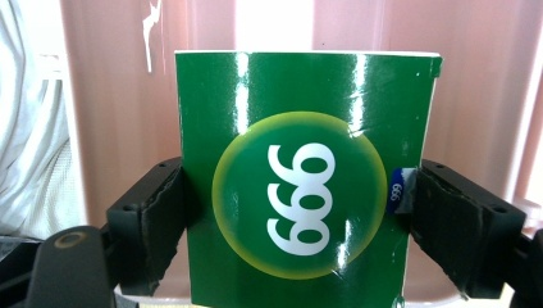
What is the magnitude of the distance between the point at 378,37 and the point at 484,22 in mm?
78

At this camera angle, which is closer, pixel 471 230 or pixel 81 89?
pixel 471 230

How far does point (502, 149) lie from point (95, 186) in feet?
1.11

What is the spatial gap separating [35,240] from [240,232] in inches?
14.31

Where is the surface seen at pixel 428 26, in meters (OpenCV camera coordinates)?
(0.117, -0.095, 0.204)

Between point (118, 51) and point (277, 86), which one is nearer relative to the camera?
point (277, 86)

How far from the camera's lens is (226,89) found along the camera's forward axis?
0.261 ft

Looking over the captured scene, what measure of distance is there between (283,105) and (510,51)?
0.753 feet

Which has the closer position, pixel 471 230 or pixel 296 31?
pixel 471 230

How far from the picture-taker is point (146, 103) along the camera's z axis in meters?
0.22

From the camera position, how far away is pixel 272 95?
78 mm

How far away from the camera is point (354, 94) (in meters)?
0.08

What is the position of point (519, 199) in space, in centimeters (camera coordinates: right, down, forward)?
(21.1, 3.8, 23.4)

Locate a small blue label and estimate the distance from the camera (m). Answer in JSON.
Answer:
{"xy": [395, 191], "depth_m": 0.086}

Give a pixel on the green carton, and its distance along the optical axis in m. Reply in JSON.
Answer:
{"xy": [301, 179], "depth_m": 0.083}

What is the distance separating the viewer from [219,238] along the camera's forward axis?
0.296 ft

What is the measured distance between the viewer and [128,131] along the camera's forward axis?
224 millimetres

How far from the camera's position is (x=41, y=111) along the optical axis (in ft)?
0.85

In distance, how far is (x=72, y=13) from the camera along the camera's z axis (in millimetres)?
203
